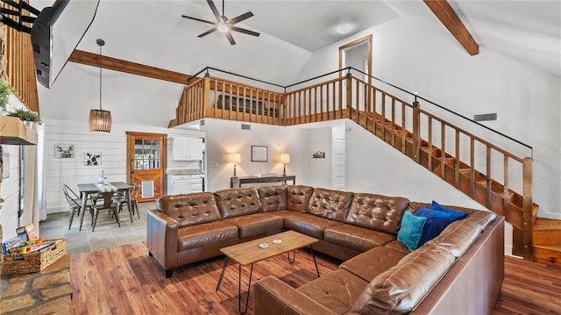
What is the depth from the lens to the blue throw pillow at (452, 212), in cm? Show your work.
Edge pixels: (430, 204), (465, 217)
Actual size across the view ~ 38.0 cm
Apparent size = sqrt((465 - 430)**2 + (217 - 204)**2) = 37 px
Focal length ~ 260 px
Depth = focal length * actual size / apparent size = 260 * 38.0 / 37 = 267.0 cm
